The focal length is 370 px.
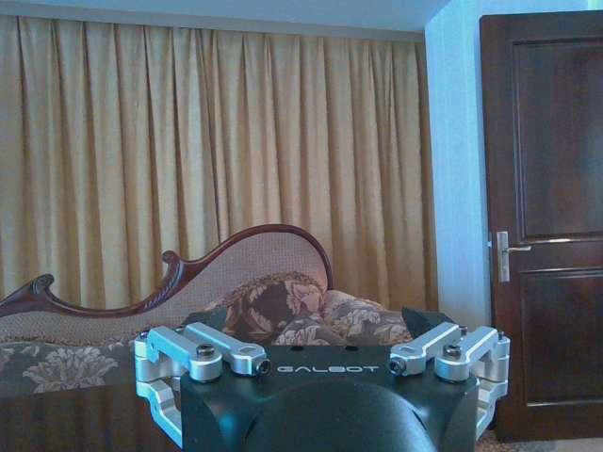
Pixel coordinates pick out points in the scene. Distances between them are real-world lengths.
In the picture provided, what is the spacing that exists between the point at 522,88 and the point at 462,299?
1.097m

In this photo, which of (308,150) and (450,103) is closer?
(450,103)

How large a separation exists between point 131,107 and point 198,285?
4.065 ft

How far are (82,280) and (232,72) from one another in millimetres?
1588

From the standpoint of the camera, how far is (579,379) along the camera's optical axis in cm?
173.1

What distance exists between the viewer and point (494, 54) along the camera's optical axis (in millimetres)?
1698

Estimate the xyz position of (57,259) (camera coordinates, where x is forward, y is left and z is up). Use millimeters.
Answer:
(2142, 1403, -181)

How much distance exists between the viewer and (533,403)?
5.672ft

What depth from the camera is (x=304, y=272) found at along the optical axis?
72.29 inches

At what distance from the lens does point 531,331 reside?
1723 millimetres

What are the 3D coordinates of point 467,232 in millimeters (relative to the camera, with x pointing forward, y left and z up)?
(1931, -897, -19)

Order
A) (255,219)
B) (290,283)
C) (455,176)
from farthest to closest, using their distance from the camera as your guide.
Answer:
(255,219)
(455,176)
(290,283)

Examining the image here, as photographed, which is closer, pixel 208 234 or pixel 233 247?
pixel 233 247

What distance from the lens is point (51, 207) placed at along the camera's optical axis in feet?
7.022

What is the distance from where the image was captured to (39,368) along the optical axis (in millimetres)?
1400

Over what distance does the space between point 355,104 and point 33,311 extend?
2224 millimetres

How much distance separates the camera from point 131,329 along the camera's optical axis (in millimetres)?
1662

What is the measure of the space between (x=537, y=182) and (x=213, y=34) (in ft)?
6.794

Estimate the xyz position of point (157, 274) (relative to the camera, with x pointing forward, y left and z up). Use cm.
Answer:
(226.8, 86.0, -28.4)

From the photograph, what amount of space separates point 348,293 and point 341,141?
3.426 ft

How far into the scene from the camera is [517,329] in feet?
5.654

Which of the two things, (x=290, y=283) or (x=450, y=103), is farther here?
(x=450, y=103)

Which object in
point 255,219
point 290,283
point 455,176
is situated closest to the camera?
point 290,283
